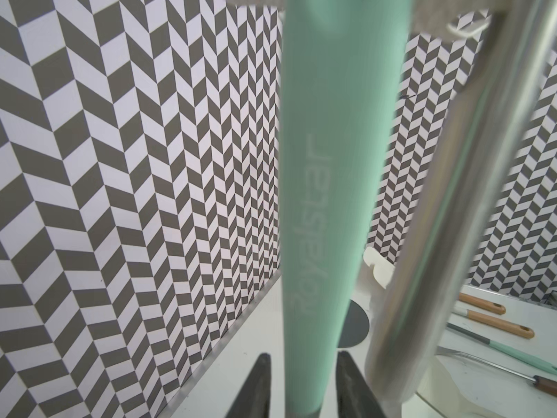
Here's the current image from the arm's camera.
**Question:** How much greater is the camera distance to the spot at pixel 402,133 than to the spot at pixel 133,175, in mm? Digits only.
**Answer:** 374

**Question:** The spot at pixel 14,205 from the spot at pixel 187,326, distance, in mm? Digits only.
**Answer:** 258

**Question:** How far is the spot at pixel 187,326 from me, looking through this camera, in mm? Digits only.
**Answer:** 363

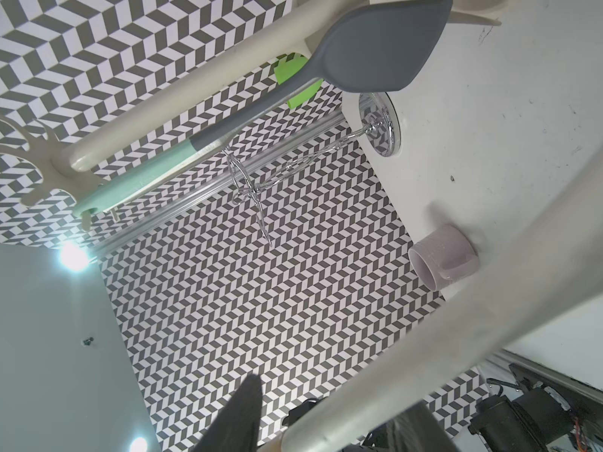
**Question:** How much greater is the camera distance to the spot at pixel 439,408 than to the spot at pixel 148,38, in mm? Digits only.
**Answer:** 248

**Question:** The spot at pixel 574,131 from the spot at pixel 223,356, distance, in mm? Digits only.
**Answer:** 848

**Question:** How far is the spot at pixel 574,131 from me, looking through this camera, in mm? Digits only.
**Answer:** 220

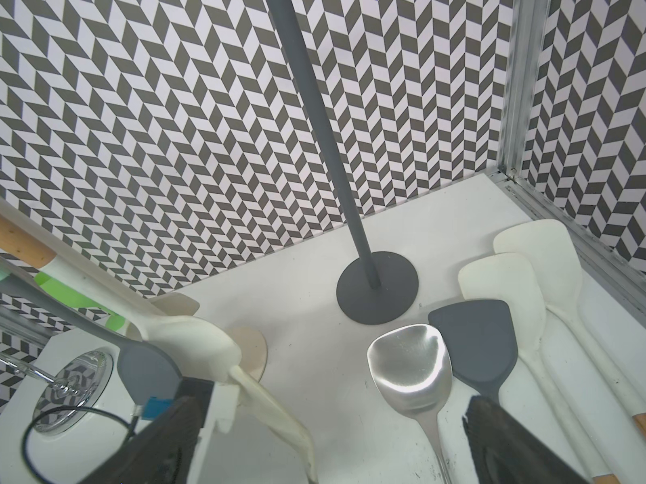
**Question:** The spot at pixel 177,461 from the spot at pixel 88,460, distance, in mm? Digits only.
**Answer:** 519

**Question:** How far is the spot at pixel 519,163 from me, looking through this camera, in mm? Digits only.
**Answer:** 542

